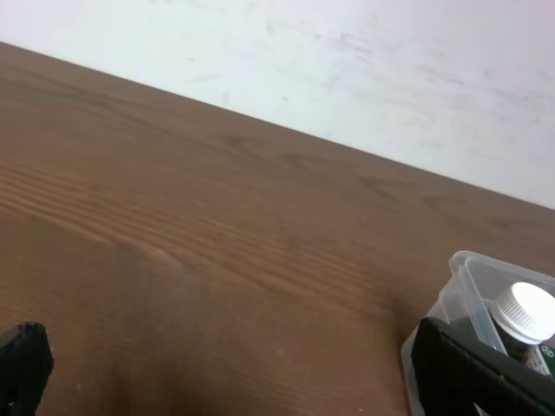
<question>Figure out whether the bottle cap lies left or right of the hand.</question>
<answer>right</answer>
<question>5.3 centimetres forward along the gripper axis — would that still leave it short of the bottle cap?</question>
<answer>yep</answer>
